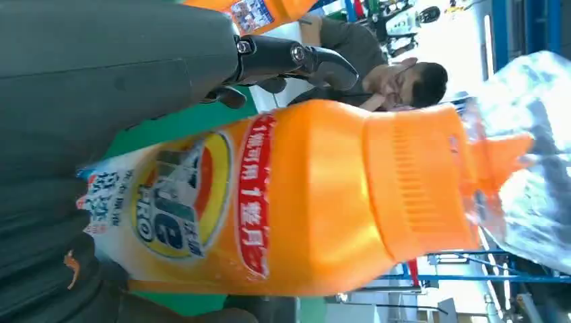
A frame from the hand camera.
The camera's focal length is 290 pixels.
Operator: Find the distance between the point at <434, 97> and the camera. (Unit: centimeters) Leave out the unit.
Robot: 106.5
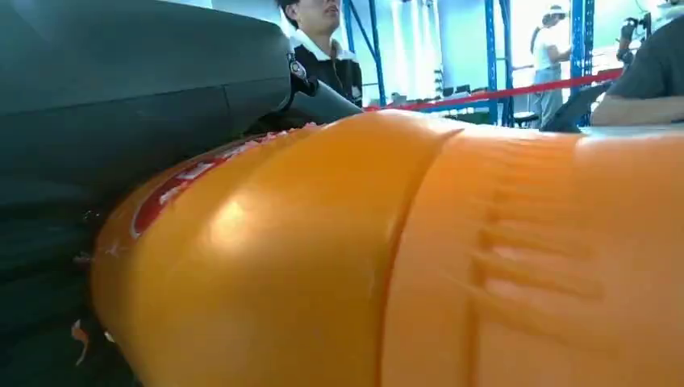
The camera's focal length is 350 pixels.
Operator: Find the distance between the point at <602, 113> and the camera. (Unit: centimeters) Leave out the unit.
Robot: 94.9
